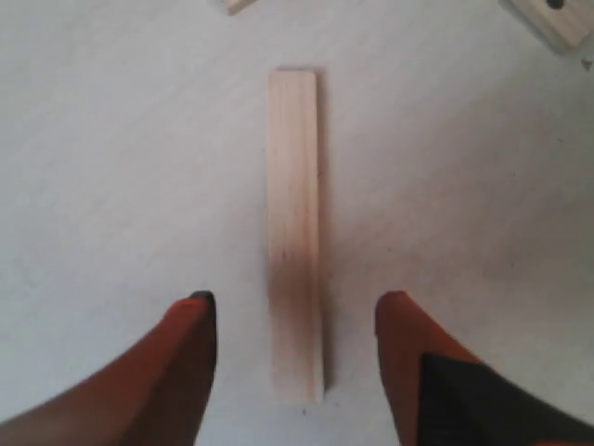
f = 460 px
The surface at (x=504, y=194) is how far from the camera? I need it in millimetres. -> 167
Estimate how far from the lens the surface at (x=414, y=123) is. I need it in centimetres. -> 17.0
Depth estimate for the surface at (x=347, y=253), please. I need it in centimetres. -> 16.0
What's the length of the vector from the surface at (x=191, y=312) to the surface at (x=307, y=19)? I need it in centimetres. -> 12.3
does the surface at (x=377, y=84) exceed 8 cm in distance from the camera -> Yes.
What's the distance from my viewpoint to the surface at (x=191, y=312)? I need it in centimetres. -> 10.0
